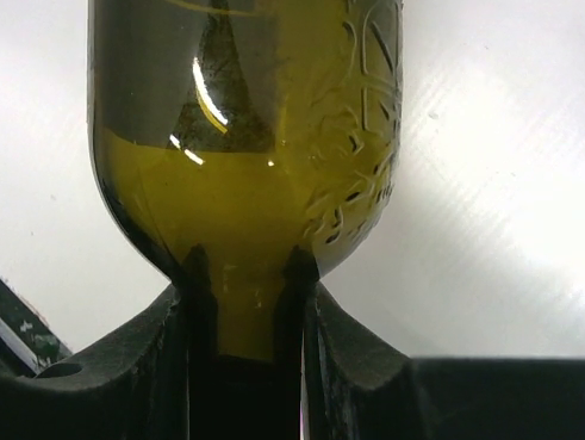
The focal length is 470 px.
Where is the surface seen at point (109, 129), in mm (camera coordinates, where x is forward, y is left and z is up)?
(98, 39, 19)

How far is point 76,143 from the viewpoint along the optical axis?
0.738ft

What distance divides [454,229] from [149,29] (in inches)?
5.49

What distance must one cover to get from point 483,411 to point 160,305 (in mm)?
92

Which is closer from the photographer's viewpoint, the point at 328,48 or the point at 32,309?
the point at 328,48

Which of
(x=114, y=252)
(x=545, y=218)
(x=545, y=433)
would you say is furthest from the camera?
(x=114, y=252)

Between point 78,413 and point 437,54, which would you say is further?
point 437,54

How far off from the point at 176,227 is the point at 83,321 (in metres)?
0.162

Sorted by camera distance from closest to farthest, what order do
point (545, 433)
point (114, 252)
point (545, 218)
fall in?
point (545, 433) < point (545, 218) < point (114, 252)

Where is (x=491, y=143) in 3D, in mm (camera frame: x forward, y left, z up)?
(183, -76, 29)

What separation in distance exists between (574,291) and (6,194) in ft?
0.868

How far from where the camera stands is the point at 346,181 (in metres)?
0.100

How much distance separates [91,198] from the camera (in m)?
0.224

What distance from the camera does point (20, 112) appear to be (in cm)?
23.2

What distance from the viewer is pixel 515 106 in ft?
0.592

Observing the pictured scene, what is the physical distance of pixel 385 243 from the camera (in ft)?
0.634

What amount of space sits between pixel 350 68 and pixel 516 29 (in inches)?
4.63

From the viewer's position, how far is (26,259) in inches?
9.24

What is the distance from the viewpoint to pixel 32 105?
0.230 m

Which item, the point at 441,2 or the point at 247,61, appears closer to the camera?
the point at 247,61

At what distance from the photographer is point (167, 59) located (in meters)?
0.090

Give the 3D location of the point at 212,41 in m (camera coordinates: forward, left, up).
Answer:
(0.088, 0.015, 0.034)

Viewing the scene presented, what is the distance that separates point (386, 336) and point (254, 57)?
0.458 ft
